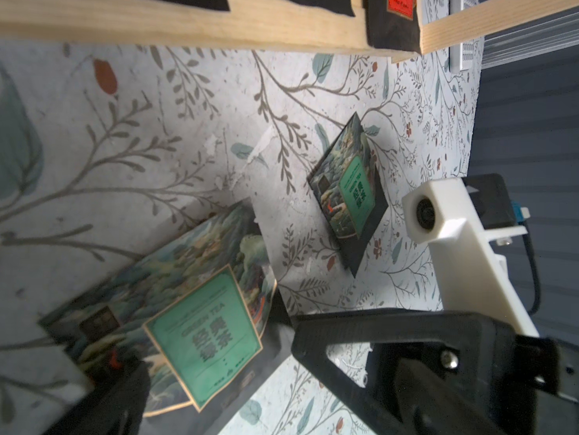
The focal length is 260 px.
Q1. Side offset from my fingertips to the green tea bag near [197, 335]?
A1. Something like 2.9 centimetres left.

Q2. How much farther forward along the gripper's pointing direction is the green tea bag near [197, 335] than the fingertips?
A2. 1.5 centimetres along the approach axis.

